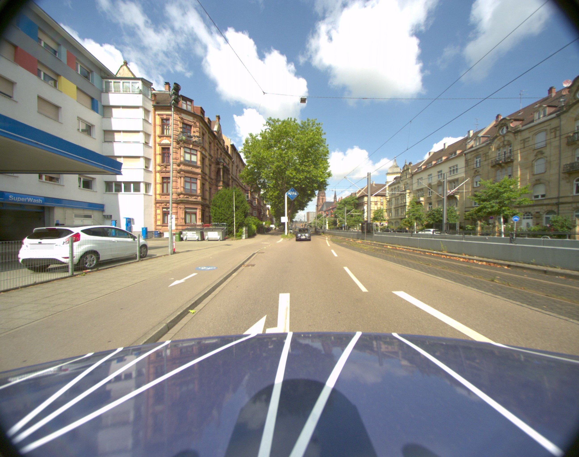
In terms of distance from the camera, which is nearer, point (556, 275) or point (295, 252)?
point (556, 275)

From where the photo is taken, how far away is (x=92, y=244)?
6623 millimetres

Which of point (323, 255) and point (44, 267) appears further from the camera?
point (323, 255)

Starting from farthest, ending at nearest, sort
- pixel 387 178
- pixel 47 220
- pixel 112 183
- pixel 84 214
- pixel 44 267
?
pixel 387 178, pixel 112 183, pixel 84 214, pixel 47 220, pixel 44 267

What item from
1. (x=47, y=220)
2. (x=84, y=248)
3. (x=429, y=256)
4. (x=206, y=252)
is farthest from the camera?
(x=47, y=220)

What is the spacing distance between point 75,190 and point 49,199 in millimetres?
2528

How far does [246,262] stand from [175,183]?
1979 cm

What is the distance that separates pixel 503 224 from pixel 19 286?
4304cm

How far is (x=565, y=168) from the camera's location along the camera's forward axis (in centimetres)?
2517

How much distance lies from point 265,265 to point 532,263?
9678 millimetres

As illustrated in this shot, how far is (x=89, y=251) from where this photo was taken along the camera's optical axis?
255 inches

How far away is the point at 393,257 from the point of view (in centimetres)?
1019

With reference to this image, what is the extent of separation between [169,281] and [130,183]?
76.0 feet

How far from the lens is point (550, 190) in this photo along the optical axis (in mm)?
27076

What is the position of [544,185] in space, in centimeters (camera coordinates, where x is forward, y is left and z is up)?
(2791, -3478, 621)

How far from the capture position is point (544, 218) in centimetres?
2802

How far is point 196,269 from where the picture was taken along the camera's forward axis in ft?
25.0

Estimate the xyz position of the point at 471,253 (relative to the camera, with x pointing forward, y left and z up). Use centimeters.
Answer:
(918, -819, -101)

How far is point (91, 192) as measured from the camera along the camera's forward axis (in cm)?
2112

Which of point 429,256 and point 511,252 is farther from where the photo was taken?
point 429,256

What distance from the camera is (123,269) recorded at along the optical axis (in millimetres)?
7158

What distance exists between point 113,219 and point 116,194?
2.77 metres

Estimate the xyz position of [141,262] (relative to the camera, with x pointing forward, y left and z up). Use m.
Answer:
(8.36, 6.14, -1.31)
